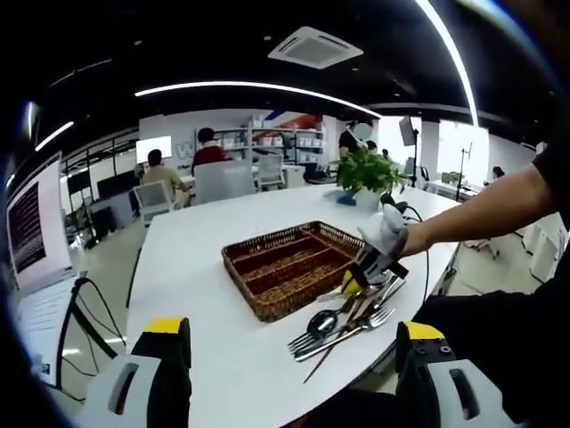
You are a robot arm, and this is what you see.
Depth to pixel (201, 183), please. It's 118.7 cm away.
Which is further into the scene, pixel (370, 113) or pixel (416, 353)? Pixel (370, 113) sits farther back.
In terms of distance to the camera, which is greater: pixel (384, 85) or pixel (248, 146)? It would be pixel (248, 146).
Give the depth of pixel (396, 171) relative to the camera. Somewhere near 82.8 cm.
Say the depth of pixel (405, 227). Somewhere near 29.9 cm.
